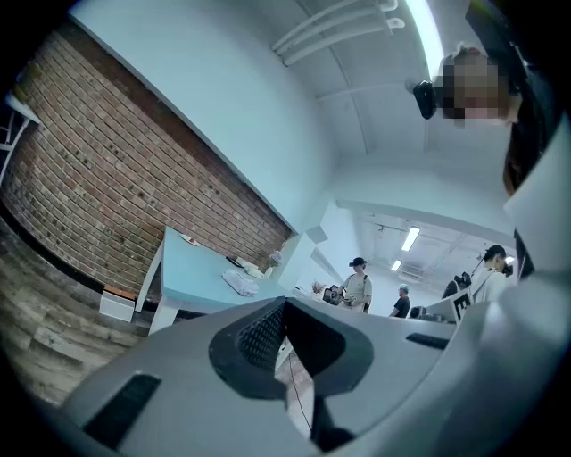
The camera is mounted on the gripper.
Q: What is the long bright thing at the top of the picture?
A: It is a ceiling light.
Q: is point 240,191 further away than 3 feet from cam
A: Yes.
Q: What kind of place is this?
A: It is an indoor room that looks like a workspace, with white walls and ceiling lights.
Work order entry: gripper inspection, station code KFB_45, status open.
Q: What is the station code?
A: The station code is KFB_45.
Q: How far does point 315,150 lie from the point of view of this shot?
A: Around 5.5 feet.
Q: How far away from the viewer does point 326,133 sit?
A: Around 5.9 feet.
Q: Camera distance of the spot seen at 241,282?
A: Around 1.9 feet.
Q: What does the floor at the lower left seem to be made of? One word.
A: Wood
